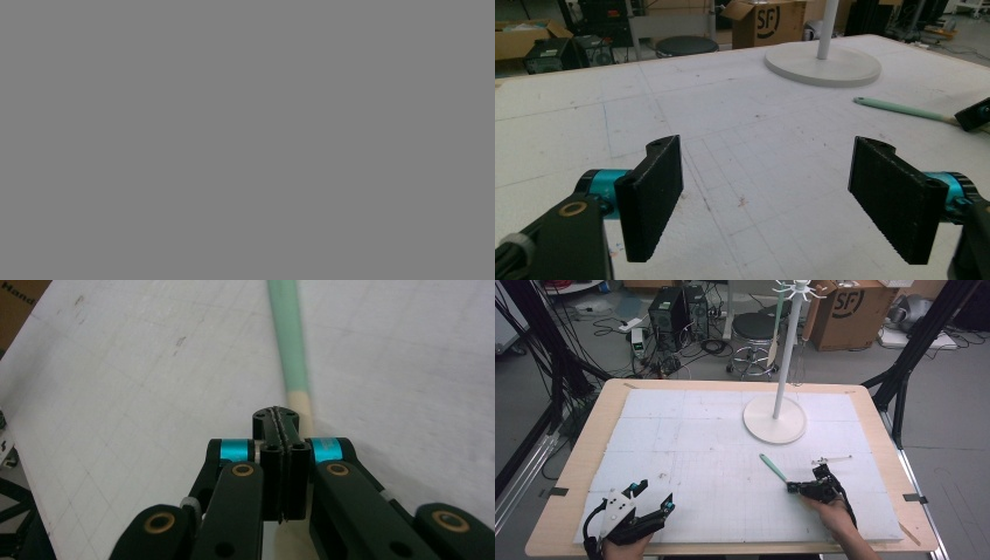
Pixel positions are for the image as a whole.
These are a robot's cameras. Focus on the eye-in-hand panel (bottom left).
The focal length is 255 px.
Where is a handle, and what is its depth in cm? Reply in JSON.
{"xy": [291, 343], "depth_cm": 12.7}
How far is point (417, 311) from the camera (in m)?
0.10
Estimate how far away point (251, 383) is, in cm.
13.1
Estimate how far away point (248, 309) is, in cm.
15.2
